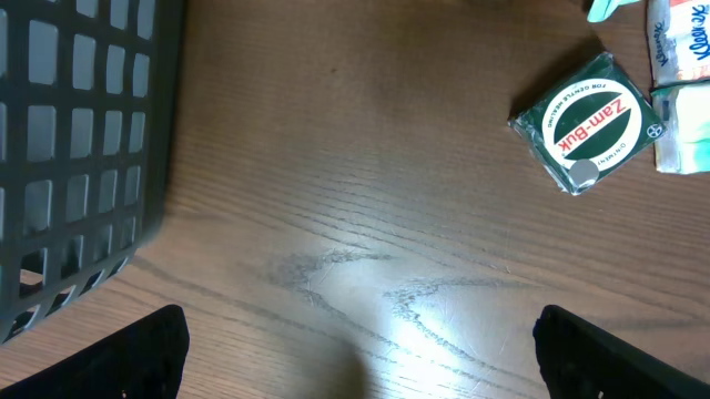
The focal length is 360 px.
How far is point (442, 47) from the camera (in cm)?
24.5
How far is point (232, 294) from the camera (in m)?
0.306
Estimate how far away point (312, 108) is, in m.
0.267
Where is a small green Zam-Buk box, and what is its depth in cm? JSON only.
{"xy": [592, 123], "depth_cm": 21.5}
